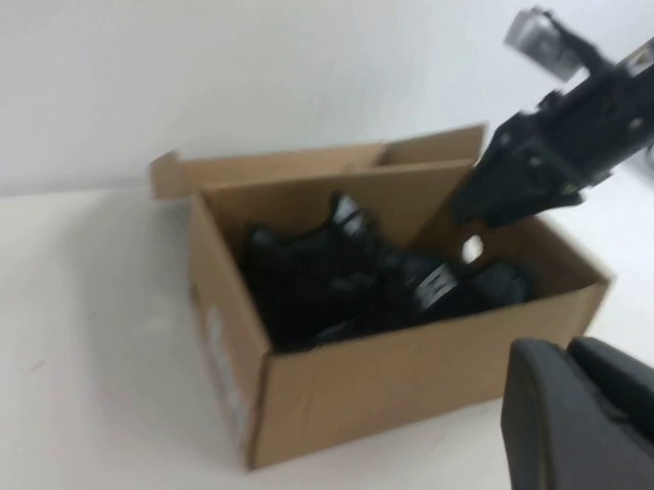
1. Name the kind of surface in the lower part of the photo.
A plain white surface
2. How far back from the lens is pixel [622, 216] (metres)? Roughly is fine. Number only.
0.91
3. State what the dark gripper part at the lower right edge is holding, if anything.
Nothing that can be seen
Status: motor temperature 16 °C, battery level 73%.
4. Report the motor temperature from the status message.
The motor temperature is 16 °C.
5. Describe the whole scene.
An open brown cardboard box sits on a white surface in front of a pale background, with several dark items inside. A black, jointed-looking object reaches over the box from the upper right. Part of a dark gripper shows at the lower right edge.
